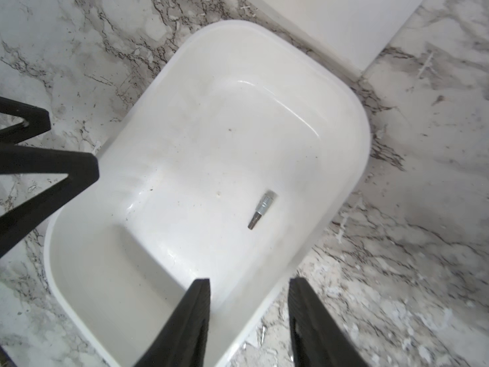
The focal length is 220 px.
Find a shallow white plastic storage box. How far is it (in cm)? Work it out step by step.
Pixel: (354, 123)
Opposite edges: (96, 349), (310, 58)
Span in the image = √((310 − 96)² + (349 − 58)²) = 361 px
True span ≈ 24.5 cm
Depth = focal length × true span / span in the image = 220 × 24.5 / 361 = 14.9 cm
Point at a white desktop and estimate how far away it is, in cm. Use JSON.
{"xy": [457, 193], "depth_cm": 19.9}
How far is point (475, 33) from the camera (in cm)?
21.7
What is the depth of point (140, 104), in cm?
17.5
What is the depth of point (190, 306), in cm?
7.7
